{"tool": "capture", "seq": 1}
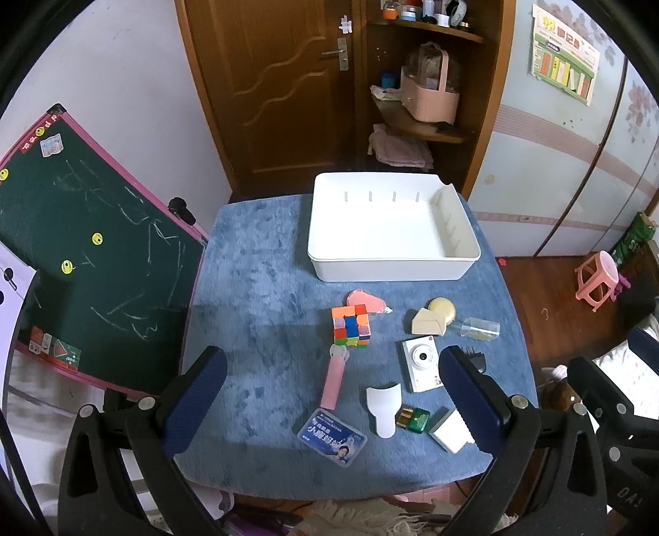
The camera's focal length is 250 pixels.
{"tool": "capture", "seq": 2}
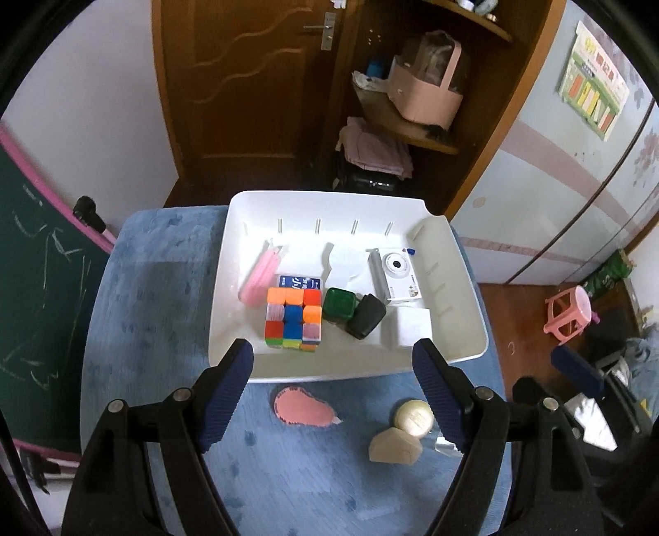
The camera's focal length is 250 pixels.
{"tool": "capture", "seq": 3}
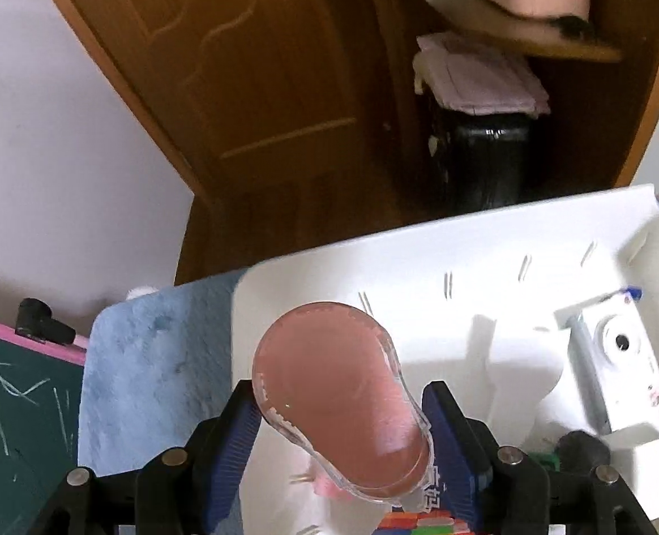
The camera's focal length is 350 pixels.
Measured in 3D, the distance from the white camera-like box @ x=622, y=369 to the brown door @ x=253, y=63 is one hundred ten centimetres.
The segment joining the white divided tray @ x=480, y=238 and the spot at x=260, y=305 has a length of thirteen centimetres.
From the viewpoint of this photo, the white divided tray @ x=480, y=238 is nineteen centimetres away.
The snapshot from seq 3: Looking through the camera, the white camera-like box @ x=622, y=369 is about sixteen centimetres away.
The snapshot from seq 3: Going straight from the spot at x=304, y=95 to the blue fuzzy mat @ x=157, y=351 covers ninety-eight centimetres.
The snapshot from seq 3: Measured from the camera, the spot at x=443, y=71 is seventy centimetres away.
